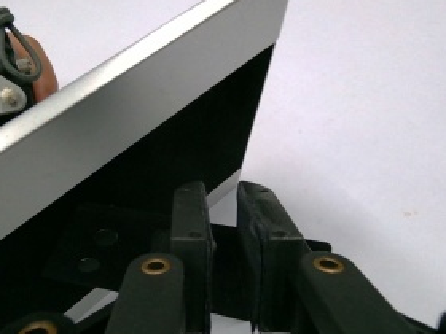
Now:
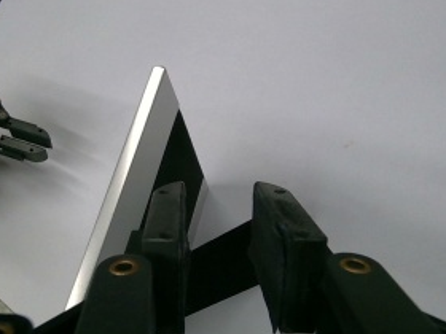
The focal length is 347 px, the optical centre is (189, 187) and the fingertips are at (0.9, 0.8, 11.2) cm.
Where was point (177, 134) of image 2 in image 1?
[247, 77]
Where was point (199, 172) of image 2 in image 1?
[234, 166]
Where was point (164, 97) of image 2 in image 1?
[251, 11]
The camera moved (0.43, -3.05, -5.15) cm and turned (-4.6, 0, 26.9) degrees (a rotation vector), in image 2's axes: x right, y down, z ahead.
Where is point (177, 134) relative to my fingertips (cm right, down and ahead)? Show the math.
In image 1: (247, 77)
Lens distortion: small
Corrected for the turn = (247, 77) rotated by (4.6, 0, -26.9) degrees = (184, 31)
Shift in y = 31 - 134 = -103 px
Pixels from centre = 31 - 187 = -156 px
Depth = (focal length * move down - pixels from centre * move ahead) / shift = (347 * (-3.05) - (-156) * (-5.15)) / (-103) = (-1058.35 - 803.4) / (-103) = -1861.75 / (-103) = 18.1 cm
Right of the camera = (x - centre x) * depth / focal length = (177 - 189) * 18.1 / 347 = -0.6 cm
Down from the camera = (y - centre y) * depth / focal length = (134 - 187) * 18.1 / 347 = -2.8 cm
From the fingertips = (right, down, depth) - fingertips = (-0.6, -2.8, 18.1) - (0.9, 0.8, 11.2) = (-1.5, -3.6, 6.9) cm
Between the fingers? no
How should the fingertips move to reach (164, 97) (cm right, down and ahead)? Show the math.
In image 1: (251, 11)
Lens distortion: small
Corrected for the turn = (251, 11) rotated by (4.6, 0, -26.9) degrees = (157, -34)
Shift in y = -34 - 97 = -131 px
Pixels from centre = -34 - 187 = -221 px
Depth = (focal length * move down - pixels from centre * move ahead) / shift = (347 * (-3.05) - (-221) * (-5.15)) / (-131) = (-1058.35 - 1138.15) / (-131) = -2196.5 / (-131) = 16.8 cm
Right of the camera = (x - centre x) * depth / focal length = (164 - 189) * 16.8 / 347 = -1.2 cm
Down from the camera = (y - centre y) * depth / focal length = (97 - 187) * 16.8 / 347 = -4.4 cm
From the fingertips = (right, down, depth) - fingertips = (-1.2, -4.4, 16.8) - (0.9, 0.8, 11.2) = (-2.1, -5.2, 5.6) cm
Between the fingers? no
